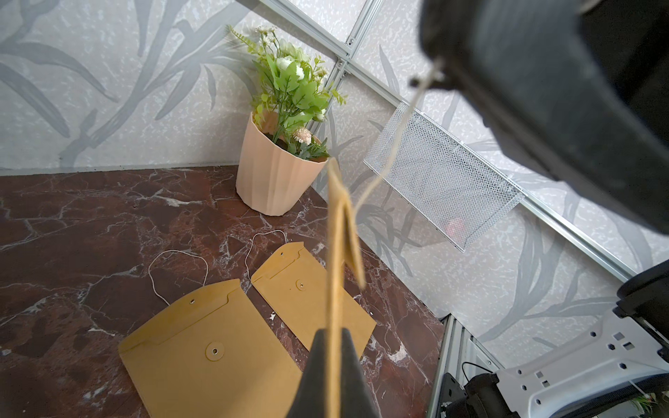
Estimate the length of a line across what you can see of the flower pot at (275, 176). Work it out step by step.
Actual size ~ 17.0 cm
Edges: (243, 143), (302, 193)
Apparent size = sqrt((302 - 243)**2 + (193 - 143)**2) = 77 px
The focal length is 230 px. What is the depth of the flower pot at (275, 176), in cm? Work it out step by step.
Depth = focal length * actual size / apparent size = 230 * 17.0 / 77 = 50.8 cm
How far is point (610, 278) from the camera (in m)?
0.524
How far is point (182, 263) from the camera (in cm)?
39.8
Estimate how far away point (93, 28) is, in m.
0.349
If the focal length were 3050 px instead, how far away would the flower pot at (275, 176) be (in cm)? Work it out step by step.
Depth = focal length * actual size / apparent size = 3050 * 17.0 / 77 = 673.4 cm
